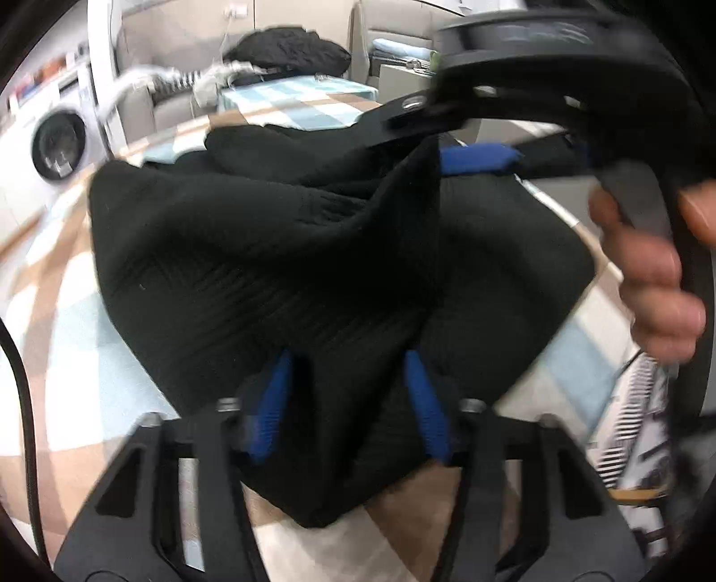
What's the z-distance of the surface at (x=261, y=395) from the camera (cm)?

8

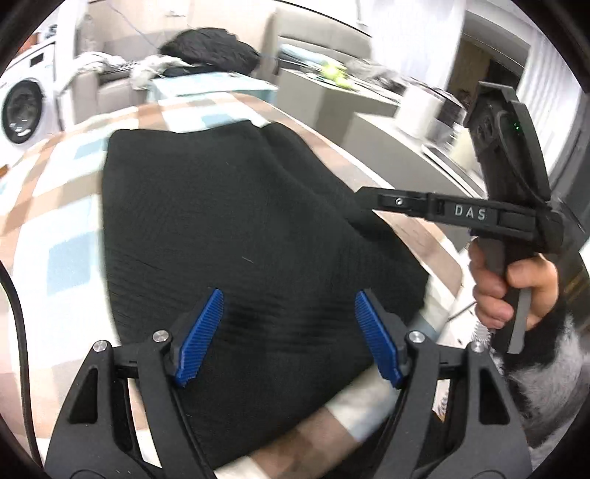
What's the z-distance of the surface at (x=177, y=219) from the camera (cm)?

18

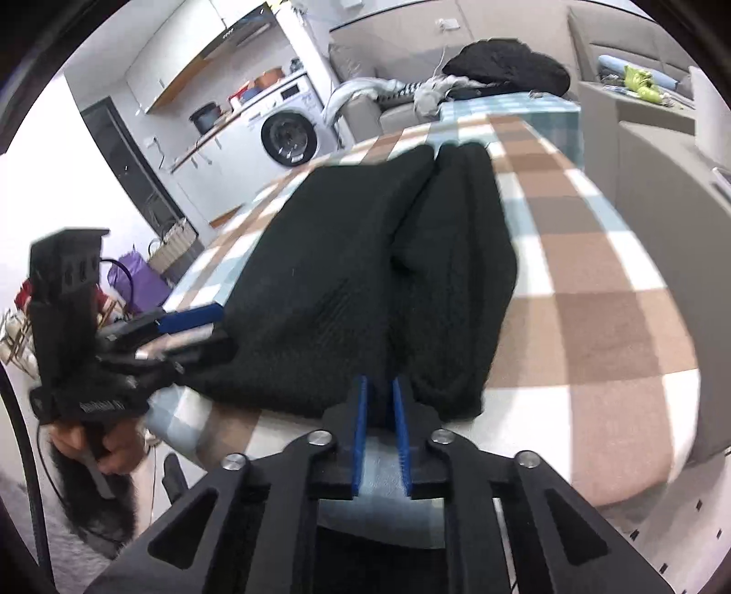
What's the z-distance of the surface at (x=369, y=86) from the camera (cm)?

120

